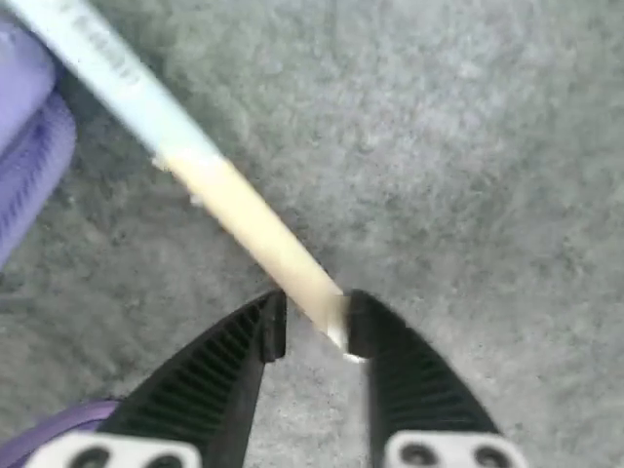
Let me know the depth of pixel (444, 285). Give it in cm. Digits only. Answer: 12.6
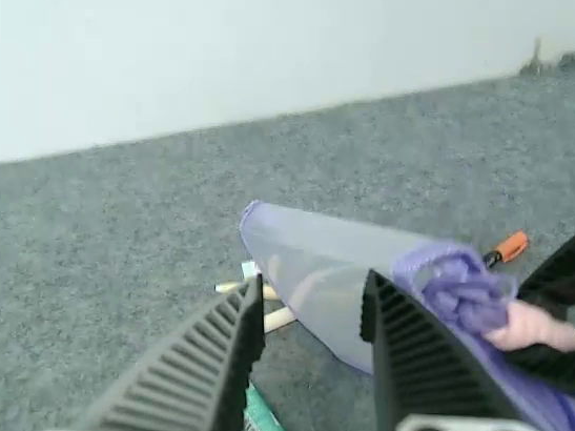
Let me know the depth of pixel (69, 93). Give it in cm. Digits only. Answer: 46.7
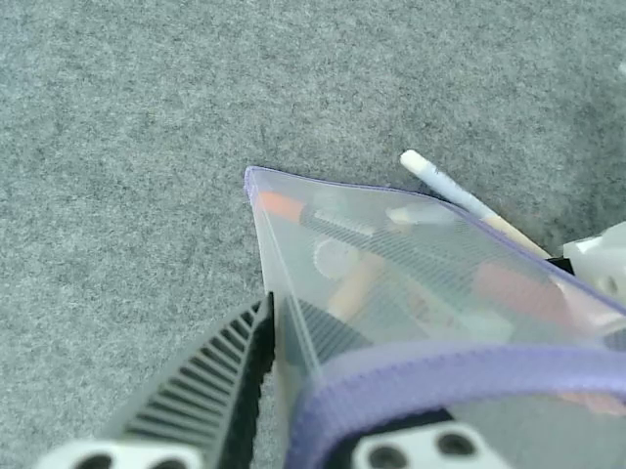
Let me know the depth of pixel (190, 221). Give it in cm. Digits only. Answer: 26.6
